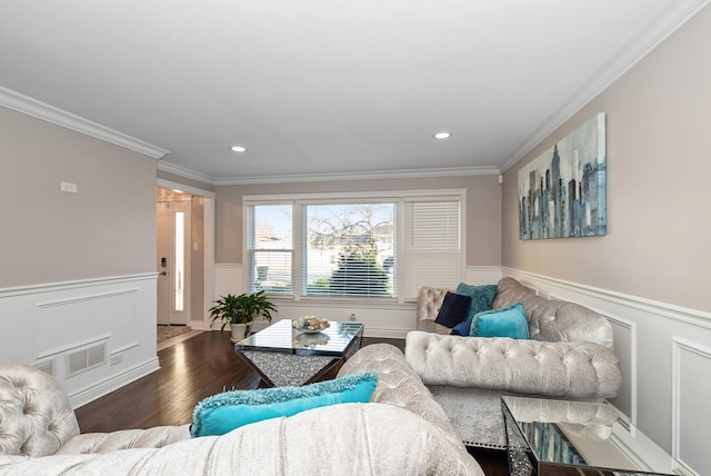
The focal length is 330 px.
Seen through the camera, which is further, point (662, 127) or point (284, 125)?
point (284, 125)

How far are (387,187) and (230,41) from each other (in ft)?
10.7

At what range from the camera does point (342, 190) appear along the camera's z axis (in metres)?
4.90

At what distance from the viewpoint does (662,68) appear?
5.20 ft

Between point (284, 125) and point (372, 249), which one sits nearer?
point (284, 125)

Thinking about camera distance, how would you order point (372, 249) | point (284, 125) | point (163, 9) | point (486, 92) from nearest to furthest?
1. point (163, 9)
2. point (486, 92)
3. point (284, 125)
4. point (372, 249)

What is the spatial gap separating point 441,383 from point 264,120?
2.39 metres

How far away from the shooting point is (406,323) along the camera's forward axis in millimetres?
4750

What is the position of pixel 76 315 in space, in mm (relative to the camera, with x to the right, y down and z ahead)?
(-2401, 663, 2832)

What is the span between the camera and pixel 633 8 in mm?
1482

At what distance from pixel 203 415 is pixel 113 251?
9.81ft

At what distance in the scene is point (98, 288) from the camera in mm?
3020

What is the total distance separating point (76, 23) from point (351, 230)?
3.71 m

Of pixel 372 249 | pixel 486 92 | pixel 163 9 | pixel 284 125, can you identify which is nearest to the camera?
pixel 163 9

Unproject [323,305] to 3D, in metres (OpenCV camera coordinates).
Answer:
(-0.48, 1.01, 4.97)

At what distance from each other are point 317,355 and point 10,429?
178 cm

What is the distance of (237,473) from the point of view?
61cm

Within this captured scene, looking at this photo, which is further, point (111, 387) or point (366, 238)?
point (366, 238)

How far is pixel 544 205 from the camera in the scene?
284 cm

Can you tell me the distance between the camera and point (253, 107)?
8.31ft

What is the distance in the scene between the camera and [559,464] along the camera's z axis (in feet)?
3.91

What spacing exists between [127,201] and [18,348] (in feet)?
4.88

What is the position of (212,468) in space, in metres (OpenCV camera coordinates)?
(-0.27, 0.43, 0.61)
